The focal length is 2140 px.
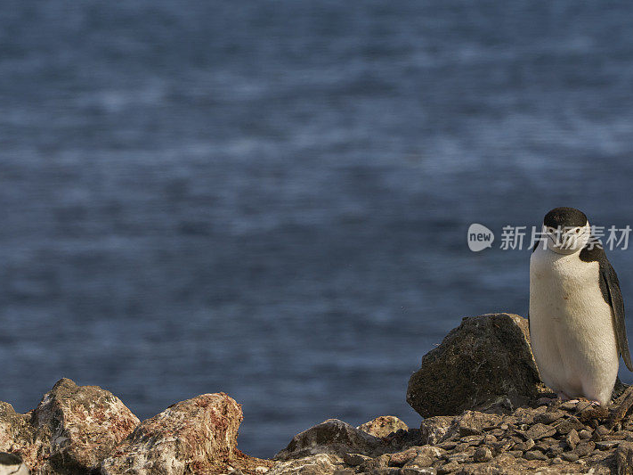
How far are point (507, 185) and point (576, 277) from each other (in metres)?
56.7

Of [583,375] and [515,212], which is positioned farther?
[515,212]

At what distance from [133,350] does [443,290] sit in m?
11.1

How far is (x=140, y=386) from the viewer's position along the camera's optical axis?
182 ft

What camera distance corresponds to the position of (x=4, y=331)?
6209 cm

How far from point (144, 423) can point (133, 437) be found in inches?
4.2

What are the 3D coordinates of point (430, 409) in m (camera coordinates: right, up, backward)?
(0.79, -1.19, -14.76)

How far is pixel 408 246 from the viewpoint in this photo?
70.6 meters

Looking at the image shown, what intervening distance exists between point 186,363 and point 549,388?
4316 centimetres

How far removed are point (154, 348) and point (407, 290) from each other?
9.41 meters

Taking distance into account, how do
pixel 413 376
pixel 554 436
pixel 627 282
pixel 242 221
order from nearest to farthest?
1. pixel 554 436
2. pixel 413 376
3. pixel 627 282
4. pixel 242 221

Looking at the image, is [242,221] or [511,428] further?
[242,221]

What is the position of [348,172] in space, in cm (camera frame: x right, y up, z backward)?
(114, 231, -7619)

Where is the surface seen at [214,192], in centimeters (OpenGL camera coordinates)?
(-361, 160, -7549)

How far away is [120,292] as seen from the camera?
65354 millimetres

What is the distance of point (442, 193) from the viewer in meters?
73.3

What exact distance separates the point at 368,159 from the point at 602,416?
66.3m

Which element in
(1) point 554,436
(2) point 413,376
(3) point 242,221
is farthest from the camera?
(3) point 242,221

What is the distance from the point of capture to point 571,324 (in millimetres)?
13842

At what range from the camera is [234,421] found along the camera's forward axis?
13.0 metres

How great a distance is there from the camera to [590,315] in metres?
13.8

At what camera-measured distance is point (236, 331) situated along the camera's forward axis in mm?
61961

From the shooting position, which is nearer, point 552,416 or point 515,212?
point 552,416
